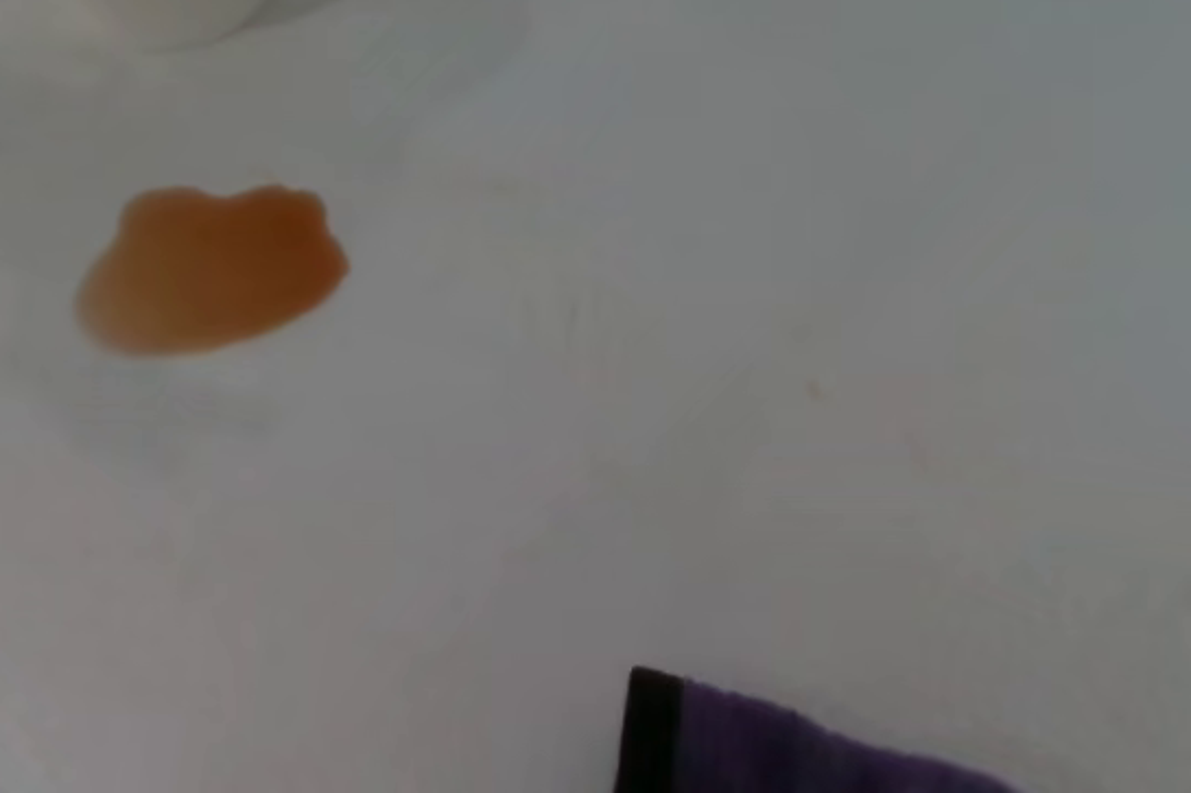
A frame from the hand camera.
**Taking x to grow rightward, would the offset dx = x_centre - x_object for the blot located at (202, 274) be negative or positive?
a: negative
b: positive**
b

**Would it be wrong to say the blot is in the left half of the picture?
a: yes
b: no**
b

